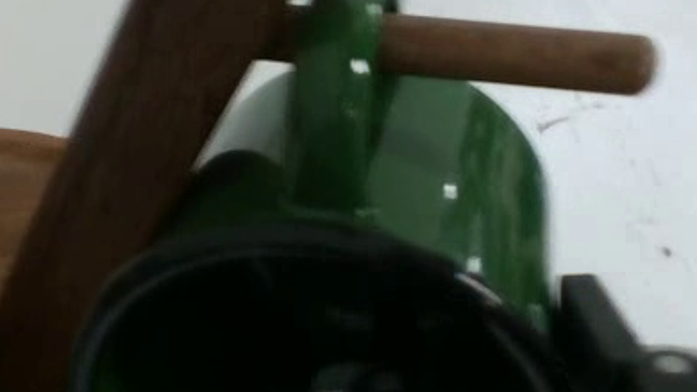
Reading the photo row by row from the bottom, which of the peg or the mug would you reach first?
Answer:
the mug
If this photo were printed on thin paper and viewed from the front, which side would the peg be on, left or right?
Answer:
right
